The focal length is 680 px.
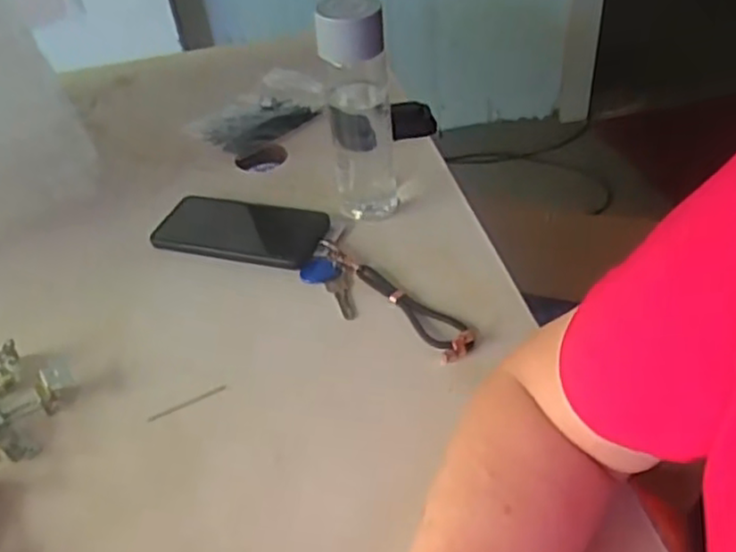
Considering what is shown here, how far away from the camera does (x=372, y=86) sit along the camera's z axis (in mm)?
646

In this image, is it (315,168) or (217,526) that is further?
(315,168)

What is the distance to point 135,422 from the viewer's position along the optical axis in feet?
1.693

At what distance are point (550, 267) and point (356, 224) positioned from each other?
2.458 feet

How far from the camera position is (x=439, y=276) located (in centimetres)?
60.8

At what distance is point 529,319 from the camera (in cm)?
54.7

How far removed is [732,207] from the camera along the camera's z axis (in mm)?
256

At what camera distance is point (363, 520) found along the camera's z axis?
43.5 centimetres

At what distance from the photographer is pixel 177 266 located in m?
0.674

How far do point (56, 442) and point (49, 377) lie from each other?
5.4cm

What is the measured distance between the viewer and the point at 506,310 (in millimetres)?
557

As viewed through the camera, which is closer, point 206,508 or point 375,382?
point 206,508

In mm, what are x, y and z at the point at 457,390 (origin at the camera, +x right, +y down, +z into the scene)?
(67, 85, 506)

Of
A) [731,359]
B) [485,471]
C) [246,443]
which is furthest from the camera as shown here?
[246,443]

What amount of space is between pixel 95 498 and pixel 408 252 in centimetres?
32.9

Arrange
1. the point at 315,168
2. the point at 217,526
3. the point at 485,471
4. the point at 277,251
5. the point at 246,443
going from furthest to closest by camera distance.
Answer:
the point at 315,168, the point at 277,251, the point at 246,443, the point at 217,526, the point at 485,471

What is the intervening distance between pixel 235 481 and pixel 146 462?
7.0cm

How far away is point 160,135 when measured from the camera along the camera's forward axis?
0.857 meters

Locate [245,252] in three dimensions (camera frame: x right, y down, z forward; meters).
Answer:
(-0.114, -0.021, 0.645)

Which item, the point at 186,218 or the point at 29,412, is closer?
the point at 29,412

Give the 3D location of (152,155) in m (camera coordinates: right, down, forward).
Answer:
(-0.254, -0.141, 0.818)

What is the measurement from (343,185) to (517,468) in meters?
0.404

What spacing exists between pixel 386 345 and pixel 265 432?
12.1 cm
